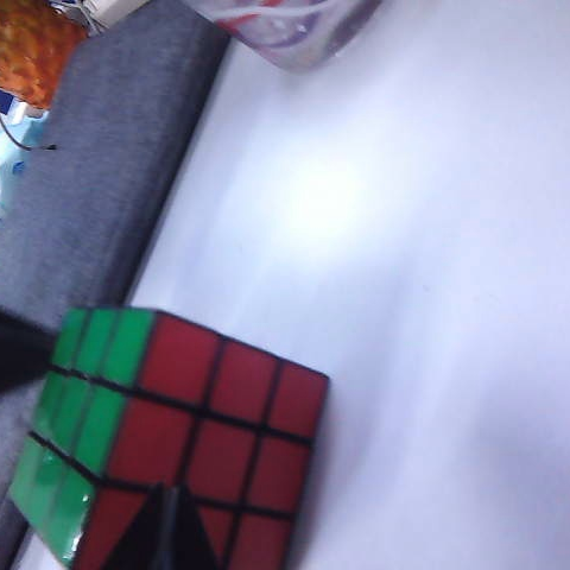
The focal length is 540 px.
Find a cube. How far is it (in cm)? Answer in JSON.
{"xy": [154, 398], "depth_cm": 11.9}
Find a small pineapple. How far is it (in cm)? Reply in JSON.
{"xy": [27, 40], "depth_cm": 49.6}
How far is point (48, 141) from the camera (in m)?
0.469
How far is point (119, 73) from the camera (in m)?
0.354
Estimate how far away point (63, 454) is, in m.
0.131
